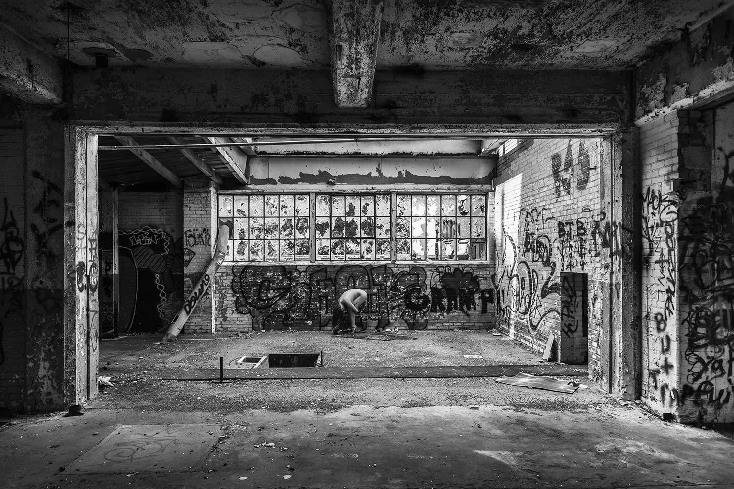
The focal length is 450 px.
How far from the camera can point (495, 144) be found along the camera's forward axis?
33.7 feet

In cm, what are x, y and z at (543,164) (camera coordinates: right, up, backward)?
(330, 150, -838)

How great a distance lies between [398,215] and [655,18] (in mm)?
7416

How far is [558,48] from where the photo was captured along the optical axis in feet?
15.4

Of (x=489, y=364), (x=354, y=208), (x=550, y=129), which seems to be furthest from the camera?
(x=354, y=208)

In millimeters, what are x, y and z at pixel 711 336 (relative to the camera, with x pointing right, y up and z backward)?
(3516, -942, -4590)

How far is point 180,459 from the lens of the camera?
3852mm

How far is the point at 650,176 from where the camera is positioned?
5.10 metres

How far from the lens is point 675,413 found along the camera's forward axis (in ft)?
15.4

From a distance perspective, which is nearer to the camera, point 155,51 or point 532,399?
point 155,51

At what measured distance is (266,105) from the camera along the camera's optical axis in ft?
17.2

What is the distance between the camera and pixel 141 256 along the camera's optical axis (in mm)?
10734

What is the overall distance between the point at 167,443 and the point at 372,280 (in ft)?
23.4

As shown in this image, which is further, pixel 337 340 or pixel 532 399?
pixel 337 340

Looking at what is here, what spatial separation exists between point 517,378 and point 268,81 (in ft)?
17.0

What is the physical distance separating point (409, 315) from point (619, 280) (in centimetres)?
618

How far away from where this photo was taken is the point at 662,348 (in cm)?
484

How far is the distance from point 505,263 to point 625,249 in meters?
5.06

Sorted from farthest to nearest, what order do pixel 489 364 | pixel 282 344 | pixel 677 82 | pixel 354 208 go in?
pixel 354 208 > pixel 282 344 > pixel 489 364 > pixel 677 82

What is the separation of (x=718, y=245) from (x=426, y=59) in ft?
11.8

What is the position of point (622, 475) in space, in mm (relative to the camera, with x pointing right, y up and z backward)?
(2056, -1855, -3613)

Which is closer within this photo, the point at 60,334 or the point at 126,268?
the point at 60,334

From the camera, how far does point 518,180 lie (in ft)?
31.4
